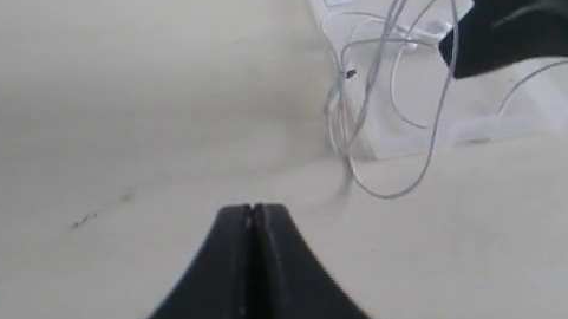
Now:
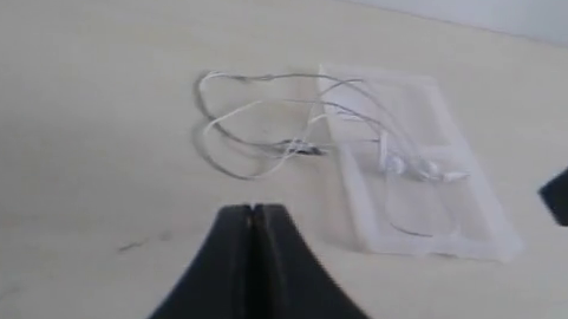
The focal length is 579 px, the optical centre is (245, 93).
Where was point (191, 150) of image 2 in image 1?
[155, 86]
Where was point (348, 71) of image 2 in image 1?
out of view
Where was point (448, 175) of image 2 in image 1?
hidden
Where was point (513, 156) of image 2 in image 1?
hidden
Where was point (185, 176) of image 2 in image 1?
[150, 118]
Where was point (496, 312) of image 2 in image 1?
[549, 198]
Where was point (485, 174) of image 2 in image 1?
hidden
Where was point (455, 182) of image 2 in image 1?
hidden
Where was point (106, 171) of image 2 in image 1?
[58, 133]
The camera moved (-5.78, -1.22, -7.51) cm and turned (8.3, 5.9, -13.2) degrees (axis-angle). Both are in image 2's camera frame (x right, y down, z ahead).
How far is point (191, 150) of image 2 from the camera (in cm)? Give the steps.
Same point in image 1: (155, 86)
Lens distortion: small
With the camera's turn undone = (155, 86) rotated by (-8.3, -5.9, 13.2) degrees = (87, 142)
Shift in x = 87 - 191 = -104 px
Pixels from centre = 87 - 245 = -158 px
Depth = (focal length * move right - pixels from centre * move ahead) / shift = (579 * (-5.78) - (-158) * (-7.51)) / (-104) = (-3346.62 - 1186.58) / (-104) = -4533.2 / (-104) = 43.6 cm
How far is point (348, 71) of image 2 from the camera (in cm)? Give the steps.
Same point in image 1: out of view, so can't triangulate
Depth by eye ~ 54.7 cm
